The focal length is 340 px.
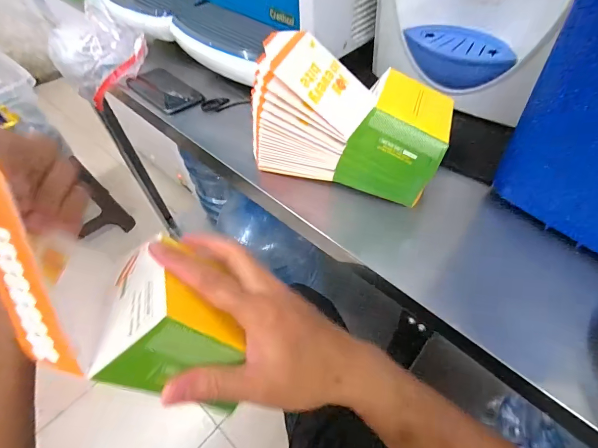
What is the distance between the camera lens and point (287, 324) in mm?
227

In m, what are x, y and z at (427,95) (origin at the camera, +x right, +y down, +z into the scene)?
(0.152, -0.151, 0.390)

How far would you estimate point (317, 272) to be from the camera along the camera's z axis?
91.6 centimetres

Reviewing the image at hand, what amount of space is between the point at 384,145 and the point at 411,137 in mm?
30

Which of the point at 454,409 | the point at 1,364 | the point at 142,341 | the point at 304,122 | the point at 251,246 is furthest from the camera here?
the point at 251,246

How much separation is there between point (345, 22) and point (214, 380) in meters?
0.583

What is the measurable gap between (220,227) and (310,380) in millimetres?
776

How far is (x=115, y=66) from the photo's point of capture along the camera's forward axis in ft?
2.089

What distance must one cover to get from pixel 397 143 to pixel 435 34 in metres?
0.271

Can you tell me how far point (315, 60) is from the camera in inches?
16.00

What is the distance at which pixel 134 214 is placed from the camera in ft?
6.483

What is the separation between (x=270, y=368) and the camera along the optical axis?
218mm

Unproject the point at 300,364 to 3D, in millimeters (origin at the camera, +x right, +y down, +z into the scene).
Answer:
(2, 92, 222)

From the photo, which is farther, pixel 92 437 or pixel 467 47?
pixel 92 437

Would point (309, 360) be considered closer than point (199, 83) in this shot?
Yes

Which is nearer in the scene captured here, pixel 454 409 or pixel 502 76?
pixel 454 409

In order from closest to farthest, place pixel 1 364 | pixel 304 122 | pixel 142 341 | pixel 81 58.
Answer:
1. pixel 142 341
2. pixel 1 364
3. pixel 304 122
4. pixel 81 58

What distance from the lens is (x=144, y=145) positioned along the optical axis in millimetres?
1692

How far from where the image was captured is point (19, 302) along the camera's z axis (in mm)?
170

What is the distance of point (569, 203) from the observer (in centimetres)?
37.3

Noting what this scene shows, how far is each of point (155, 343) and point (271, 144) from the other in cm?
30.8

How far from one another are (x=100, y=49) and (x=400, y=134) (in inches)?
24.67

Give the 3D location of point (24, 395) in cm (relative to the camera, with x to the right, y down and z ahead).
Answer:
(-20.6, 13.0, 26.5)
